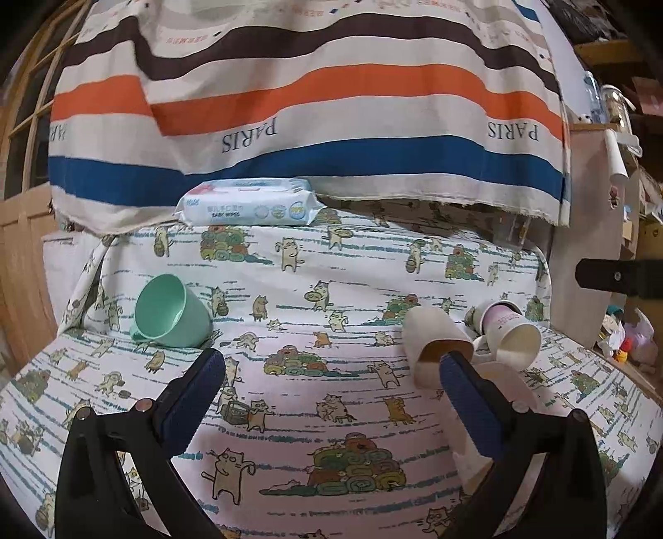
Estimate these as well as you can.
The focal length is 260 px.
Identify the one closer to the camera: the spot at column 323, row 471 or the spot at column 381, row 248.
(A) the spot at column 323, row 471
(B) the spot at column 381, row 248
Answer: (A) the spot at column 323, row 471
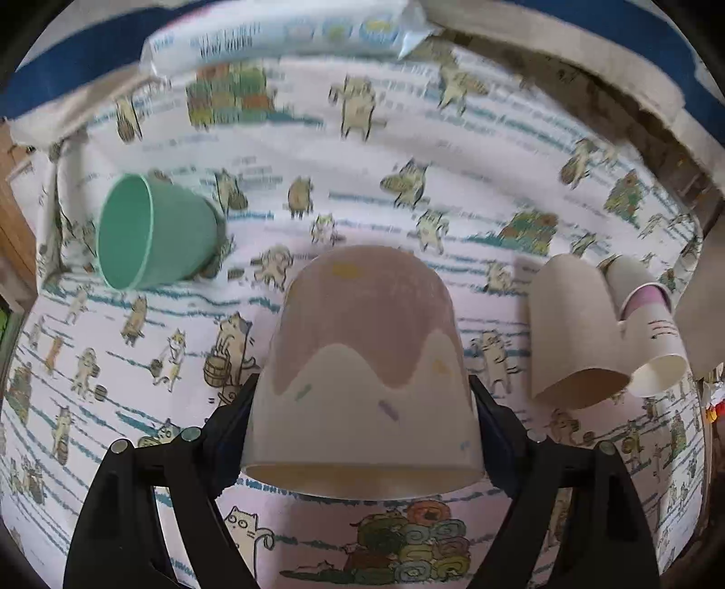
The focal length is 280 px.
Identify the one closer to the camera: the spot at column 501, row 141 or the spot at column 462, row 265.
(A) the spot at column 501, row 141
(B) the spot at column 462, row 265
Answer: (A) the spot at column 501, row 141
